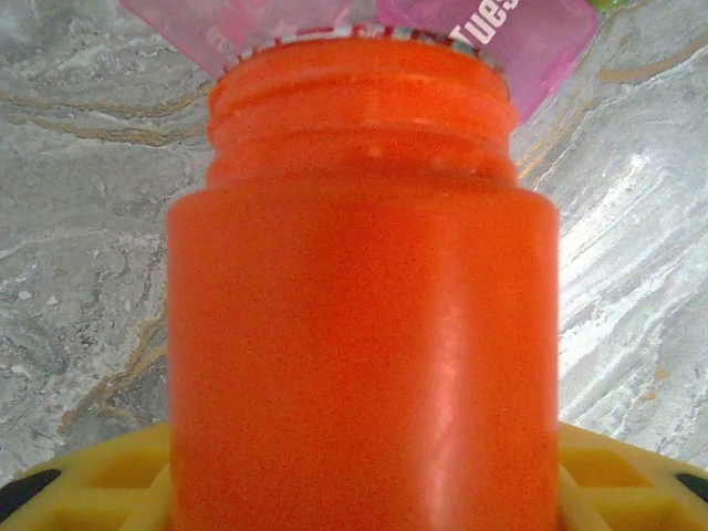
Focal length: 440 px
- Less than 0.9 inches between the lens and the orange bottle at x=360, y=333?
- no
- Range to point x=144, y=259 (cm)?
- roughly 11.1 centimetres
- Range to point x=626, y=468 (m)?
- roughly 0.065 metres
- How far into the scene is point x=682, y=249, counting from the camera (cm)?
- roughly 12.0 centimetres
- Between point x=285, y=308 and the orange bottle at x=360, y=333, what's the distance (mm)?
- roughly 9 millimetres
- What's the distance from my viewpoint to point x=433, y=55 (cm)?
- roughly 5.6 centimetres
